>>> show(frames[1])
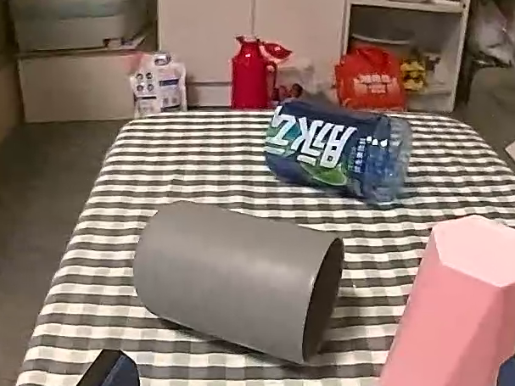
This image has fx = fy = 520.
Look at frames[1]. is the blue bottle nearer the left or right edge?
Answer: right
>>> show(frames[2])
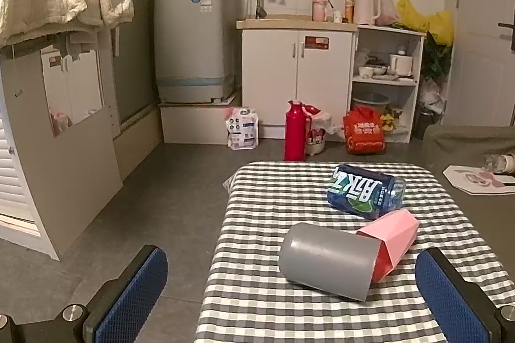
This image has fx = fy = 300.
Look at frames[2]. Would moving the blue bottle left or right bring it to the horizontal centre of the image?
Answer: left
